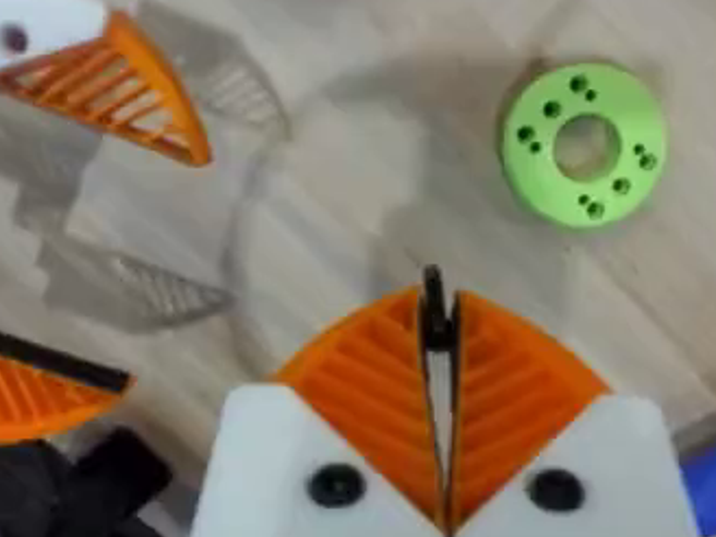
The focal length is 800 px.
camera-to-spot at pixel column 215, row 114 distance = 44.9 cm
the spot at pixel column 121, row 223 z-depth = 46.5 cm
the spot at pixel column 400, row 411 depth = 16.2 cm
the spot at pixel column 29, row 46 z distance from camera = 26.9 cm
the spot at pixel column 476, row 68 depth from viewpoint = 43.8 cm
the spot at pixel column 317, row 289 z distance from camera = 47.0 cm
range to the spot at pixel column 94, row 153 = 45.7 cm
